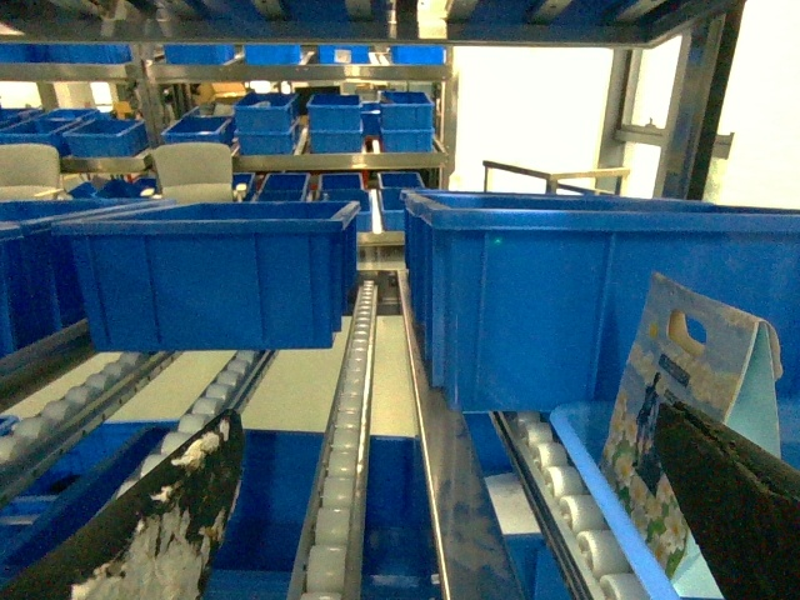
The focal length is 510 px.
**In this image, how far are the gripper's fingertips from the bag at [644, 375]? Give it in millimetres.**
261 mm.

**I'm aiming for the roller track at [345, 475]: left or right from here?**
Left.

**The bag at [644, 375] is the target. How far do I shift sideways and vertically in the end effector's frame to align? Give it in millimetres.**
Right by 141 mm, down by 128 mm.

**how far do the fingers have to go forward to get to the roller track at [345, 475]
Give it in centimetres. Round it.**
20 cm.

